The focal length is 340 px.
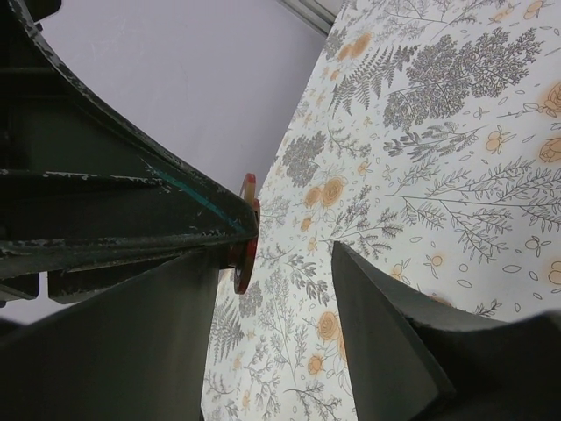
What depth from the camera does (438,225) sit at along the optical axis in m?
0.273

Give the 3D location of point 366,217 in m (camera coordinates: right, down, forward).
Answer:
(0.089, 0.006, 0.348)

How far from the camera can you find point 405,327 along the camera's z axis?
0.066 m

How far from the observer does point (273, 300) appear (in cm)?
44.0

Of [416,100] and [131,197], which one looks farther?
[416,100]

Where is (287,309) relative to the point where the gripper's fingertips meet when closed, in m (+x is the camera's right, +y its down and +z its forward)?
(0.013, 0.098, 0.257)

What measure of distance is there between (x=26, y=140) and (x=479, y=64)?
336 mm

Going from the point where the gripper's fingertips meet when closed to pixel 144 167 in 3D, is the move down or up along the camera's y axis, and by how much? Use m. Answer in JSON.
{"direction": "up", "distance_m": 0.032}

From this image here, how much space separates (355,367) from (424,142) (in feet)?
0.866

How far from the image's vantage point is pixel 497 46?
0.288 metres

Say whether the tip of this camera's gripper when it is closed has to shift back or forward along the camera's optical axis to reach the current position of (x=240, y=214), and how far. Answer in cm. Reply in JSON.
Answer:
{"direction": "back", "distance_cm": 3.0}

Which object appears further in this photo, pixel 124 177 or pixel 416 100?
pixel 416 100

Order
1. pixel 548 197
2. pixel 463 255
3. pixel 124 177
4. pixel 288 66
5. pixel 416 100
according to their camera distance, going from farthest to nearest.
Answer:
pixel 288 66
pixel 416 100
pixel 463 255
pixel 548 197
pixel 124 177

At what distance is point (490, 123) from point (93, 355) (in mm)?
303

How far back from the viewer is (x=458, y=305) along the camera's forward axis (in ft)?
0.770

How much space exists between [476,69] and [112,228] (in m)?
0.323

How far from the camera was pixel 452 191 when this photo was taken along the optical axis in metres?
0.273

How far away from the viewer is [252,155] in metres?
0.660

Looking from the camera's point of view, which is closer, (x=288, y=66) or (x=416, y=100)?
(x=416, y=100)

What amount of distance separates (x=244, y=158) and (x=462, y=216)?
45.9 cm

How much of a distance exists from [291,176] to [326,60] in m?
0.220

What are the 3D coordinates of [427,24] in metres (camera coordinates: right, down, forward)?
(0.166, -0.209, 0.381)

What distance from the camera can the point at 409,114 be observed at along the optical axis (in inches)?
13.81

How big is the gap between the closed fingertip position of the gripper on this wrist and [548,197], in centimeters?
18.3

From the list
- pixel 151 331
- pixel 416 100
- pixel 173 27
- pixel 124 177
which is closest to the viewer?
pixel 151 331

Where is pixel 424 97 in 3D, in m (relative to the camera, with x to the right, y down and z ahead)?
(0.145, -0.114, 0.341)

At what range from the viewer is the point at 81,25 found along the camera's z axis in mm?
518
